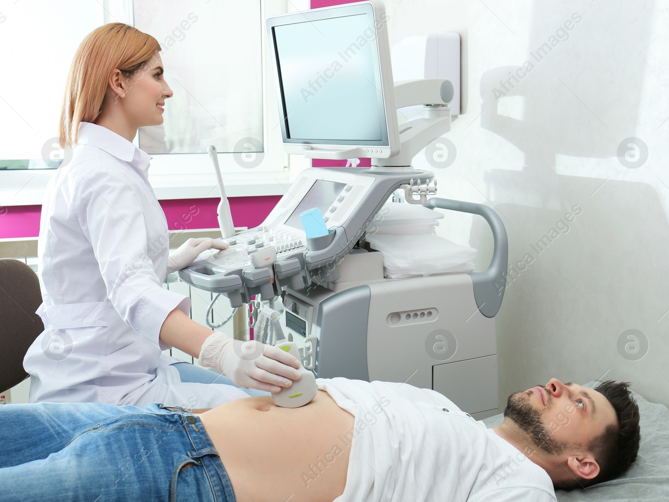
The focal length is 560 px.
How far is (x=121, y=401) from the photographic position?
4.11 ft

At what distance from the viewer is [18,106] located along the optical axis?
2.50 m

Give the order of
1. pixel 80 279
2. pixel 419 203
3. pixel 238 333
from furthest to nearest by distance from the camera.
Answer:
pixel 238 333, pixel 419 203, pixel 80 279

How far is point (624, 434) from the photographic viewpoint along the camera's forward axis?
1.22 metres

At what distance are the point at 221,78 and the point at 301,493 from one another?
7.40 ft

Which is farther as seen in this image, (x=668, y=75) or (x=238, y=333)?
(x=238, y=333)

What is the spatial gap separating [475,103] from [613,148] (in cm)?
65

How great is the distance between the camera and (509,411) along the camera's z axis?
1319mm

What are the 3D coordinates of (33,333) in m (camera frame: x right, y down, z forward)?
(-0.83, 0.23, 1.58)

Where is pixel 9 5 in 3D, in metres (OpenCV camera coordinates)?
(-1.38, -1.04, 2.41)

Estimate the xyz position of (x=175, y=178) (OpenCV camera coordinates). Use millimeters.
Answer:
(-765, -347, 2721)

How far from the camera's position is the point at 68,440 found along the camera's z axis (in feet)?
3.40

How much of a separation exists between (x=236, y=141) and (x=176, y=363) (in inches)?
64.3

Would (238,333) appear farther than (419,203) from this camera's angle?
Yes

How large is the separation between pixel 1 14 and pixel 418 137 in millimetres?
1933

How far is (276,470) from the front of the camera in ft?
3.43

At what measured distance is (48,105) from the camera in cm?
254

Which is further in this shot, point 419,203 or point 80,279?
point 419,203

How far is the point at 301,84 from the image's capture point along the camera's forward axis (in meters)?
1.76

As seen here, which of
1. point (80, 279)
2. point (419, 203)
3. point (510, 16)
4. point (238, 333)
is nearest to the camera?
point (80, 279)

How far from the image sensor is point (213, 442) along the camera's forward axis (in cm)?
104

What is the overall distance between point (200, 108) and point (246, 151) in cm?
31

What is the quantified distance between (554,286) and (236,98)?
6.03 feet
